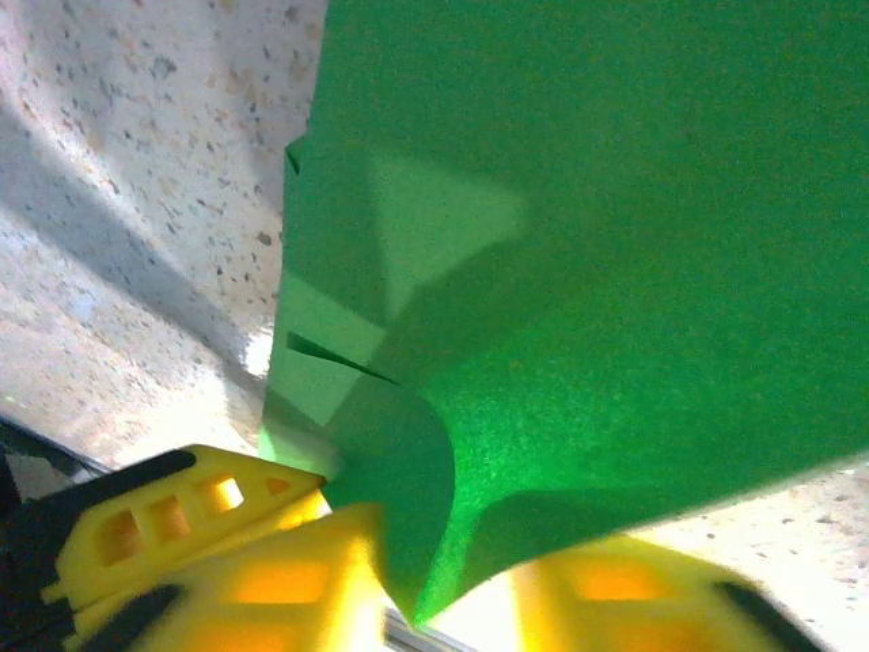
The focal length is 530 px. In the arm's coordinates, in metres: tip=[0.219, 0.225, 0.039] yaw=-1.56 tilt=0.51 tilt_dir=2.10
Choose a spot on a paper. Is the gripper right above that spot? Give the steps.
Paper: at (570, 272)
Spot straight below the gripper: (444, 529)
Offset right in the picture ≈ 0.009 m
Offset up in the picture ≈ 0.042 m
Picture right, in the arm's axes = (cos(yaw), sin(yaw)) = (cos(-1.56), sin(-1.56)) = (0.011, -1.000)
Picture up, in the arm's axes = (-sin(yaw), cos(yaw)) = (1.000, 0.011)
Move = offset right · picture right + offset up · picture up = 0.009 · (0.011, -1.000) + 0.042 · (1.000, 0.011) = (0.042, -0.009) m
New position = tip + move = (0.219, 0.225) + (0.042, -0.009) = (0.261, 0.216) m
Length of the move = √(0.042² + (-0.009)²) = 0.043 m
Lined up (within 0.02 m)? 0.043 ≥ 0.02, so no
